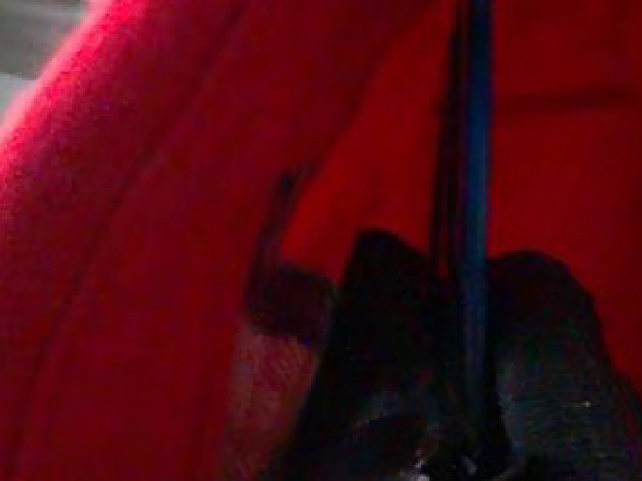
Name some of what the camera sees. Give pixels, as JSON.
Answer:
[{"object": "thin blue plastic hanger", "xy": [481, 58]}]

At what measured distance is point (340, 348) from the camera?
7.1 cm

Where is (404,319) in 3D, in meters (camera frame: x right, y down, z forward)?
(0.008, 0.008, 0.072)

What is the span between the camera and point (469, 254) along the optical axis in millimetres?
77

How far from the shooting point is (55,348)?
0.06 m

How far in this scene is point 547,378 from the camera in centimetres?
6.4

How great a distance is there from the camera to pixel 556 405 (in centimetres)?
6.2

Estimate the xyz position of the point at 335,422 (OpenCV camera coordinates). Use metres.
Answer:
(0.001, 0.016, 0.064)

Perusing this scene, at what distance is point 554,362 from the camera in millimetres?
65

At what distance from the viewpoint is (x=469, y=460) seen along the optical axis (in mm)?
62

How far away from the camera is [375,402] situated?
0.06 metres
